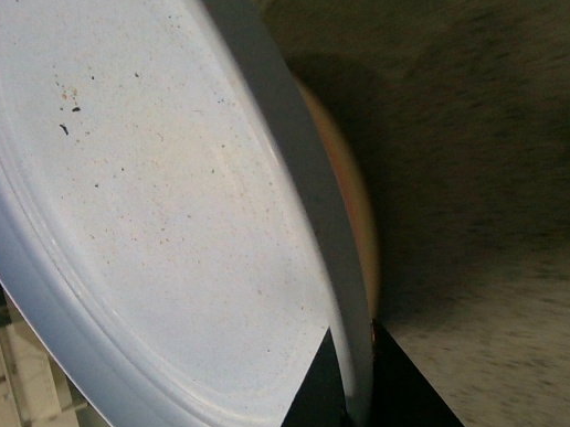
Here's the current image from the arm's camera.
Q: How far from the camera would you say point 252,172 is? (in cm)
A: About 10.5 cm
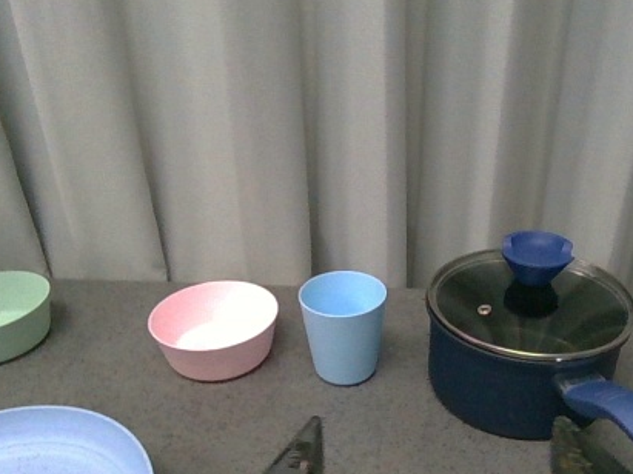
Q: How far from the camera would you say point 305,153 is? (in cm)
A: About 68.9 cm
